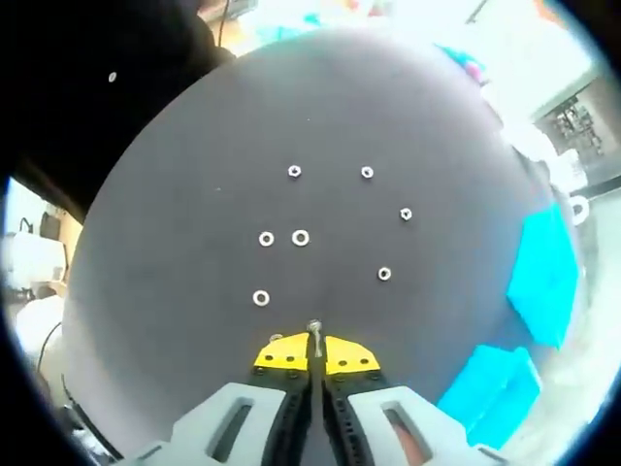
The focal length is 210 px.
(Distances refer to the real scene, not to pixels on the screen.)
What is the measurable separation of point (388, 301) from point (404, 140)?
126 mm

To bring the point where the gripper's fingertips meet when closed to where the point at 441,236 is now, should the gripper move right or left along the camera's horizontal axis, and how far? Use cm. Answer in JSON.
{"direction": "right", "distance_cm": 7.8}

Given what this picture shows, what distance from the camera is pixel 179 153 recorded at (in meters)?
0.125

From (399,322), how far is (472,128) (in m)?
0.223

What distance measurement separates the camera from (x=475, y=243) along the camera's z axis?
0.141 m

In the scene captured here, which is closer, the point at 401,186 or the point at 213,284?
the point at 213,284

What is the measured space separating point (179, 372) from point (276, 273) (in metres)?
0.113

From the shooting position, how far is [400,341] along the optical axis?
4.83 inches

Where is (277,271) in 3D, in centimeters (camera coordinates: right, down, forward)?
(-2.6, 1.9, 12.1)

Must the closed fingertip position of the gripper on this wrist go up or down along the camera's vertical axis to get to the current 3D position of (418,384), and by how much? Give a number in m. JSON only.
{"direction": "down", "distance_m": 0.059}

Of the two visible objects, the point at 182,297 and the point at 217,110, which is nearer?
the point at 182,297

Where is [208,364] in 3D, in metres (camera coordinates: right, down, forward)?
(-0.078, 0.086, 0.106)

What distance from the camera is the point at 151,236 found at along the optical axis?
0.114 m

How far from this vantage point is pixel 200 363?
0.347ft

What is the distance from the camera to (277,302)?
0.389ft

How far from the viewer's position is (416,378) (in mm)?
119

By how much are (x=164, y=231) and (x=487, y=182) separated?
0.947 ft

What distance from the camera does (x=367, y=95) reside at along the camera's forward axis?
15.0cm

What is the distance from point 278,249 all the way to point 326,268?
0.031 m

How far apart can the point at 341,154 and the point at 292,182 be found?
40 mm

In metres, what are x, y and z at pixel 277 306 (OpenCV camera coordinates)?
(-0.027, 0.041, 0.118)

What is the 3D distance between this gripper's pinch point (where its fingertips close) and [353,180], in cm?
9.6

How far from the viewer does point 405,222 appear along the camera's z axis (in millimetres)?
135

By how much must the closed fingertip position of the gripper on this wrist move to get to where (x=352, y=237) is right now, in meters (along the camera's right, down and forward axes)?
(0.008, -0.056, 0.002)
